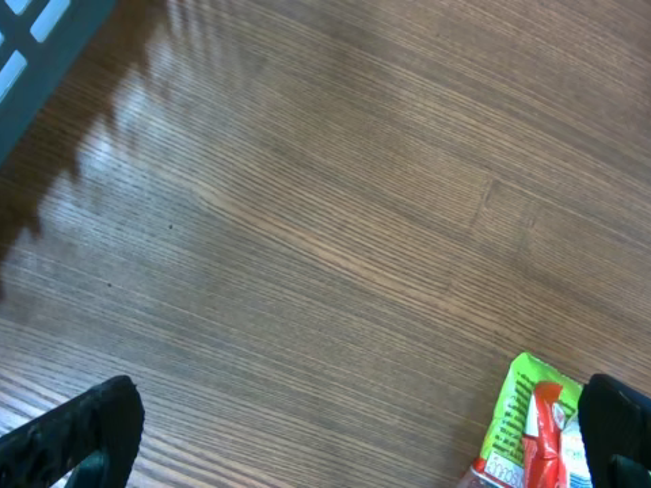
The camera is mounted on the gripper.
Pointing the TCP at the pale green packet at column 499, row 462 means moving it in the image down.
The pale green packet at column 499, row 462 lies ahead of the gripper tips, along the gripper axis, by 0.097 metres.
The lateral move that lines the hand up with the pale green packet at column 499, row 462 is 0.077 metres right.
